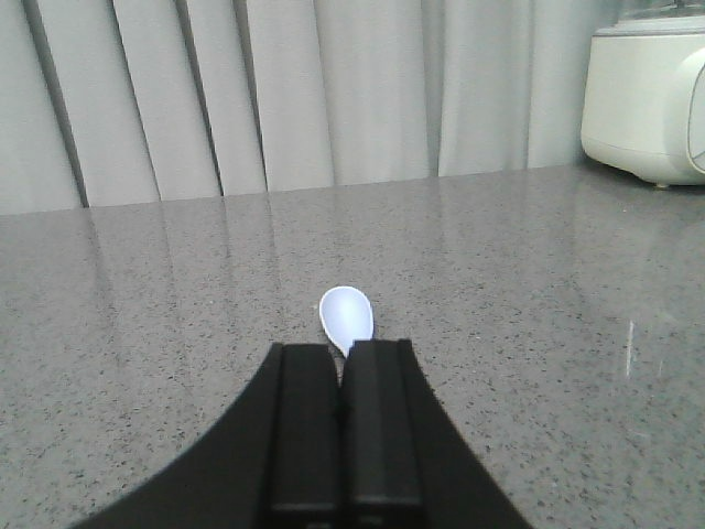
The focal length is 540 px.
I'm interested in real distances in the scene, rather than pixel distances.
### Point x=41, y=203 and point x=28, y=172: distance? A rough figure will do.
4 centimeters

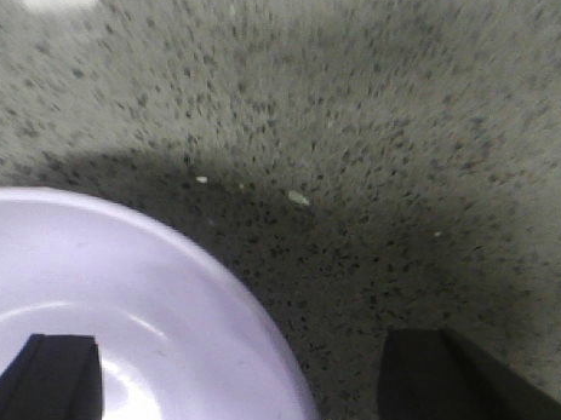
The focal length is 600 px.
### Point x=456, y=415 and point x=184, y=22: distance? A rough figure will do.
14 centimeters

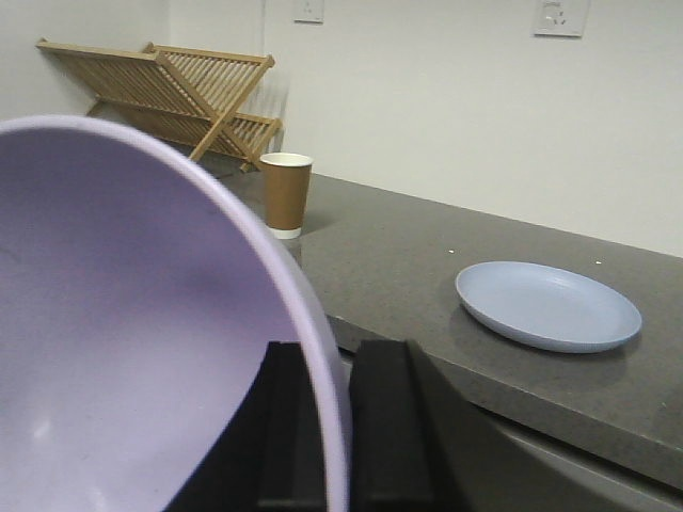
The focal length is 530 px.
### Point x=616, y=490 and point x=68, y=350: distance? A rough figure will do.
55 centimeters

